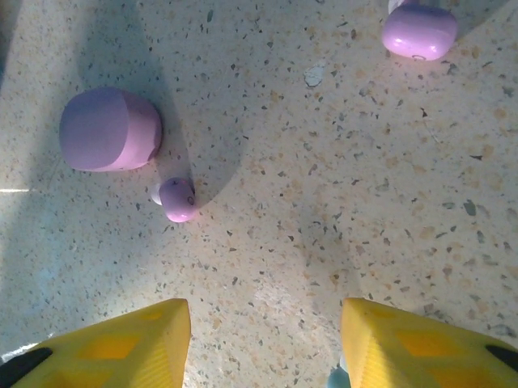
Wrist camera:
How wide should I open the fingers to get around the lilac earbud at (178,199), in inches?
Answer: 0.6 in
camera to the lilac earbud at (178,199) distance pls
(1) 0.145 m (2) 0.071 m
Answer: (1)
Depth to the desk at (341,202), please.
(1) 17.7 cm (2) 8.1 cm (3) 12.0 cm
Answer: (3)
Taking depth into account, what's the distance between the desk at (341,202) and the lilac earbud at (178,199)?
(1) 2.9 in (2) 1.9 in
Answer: (1)
